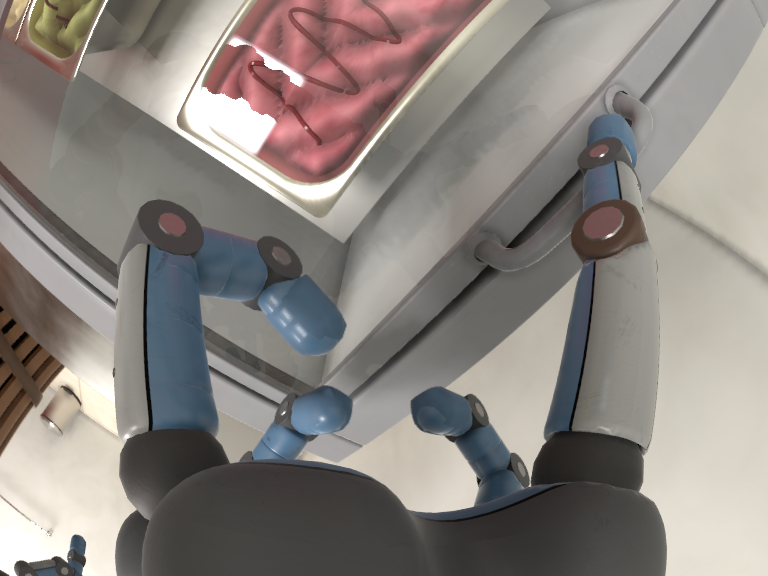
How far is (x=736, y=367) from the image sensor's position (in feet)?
1.180

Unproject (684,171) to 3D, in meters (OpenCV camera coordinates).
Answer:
(0.637, -0.247, 0.462)

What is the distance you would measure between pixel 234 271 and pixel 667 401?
771 millimetres

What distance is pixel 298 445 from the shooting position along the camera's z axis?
5.78 inches

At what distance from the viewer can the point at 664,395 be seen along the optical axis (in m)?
0.486

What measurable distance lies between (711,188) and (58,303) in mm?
1052

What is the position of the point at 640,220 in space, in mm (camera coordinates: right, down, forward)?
(65, -17, 65)

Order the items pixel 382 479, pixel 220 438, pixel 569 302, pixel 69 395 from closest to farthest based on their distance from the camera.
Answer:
pixel 220 438 → pixel 569 302 → pixel 382 479 → pixel 69 395

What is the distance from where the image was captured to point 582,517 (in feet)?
0.106

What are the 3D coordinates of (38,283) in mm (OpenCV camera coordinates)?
(-395, -5, 229)

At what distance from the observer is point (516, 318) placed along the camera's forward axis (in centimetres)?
20.2

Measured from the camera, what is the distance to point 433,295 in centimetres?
19.7

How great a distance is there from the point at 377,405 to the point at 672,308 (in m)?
0.746

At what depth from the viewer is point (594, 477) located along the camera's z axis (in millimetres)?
40

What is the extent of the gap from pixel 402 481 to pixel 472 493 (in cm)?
33.3

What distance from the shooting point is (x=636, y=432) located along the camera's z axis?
0.042 meters

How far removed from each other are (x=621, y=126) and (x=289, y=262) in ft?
0.450

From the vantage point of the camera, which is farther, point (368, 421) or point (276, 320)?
point (368, 421)

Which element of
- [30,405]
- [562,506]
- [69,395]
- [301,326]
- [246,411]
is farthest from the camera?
[69,395]

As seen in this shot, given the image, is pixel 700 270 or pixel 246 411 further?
pixel 700 270

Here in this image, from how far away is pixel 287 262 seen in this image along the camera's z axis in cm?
11.0

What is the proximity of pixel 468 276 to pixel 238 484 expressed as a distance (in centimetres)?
17.7

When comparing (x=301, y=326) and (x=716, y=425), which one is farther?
(x=716, y=425)
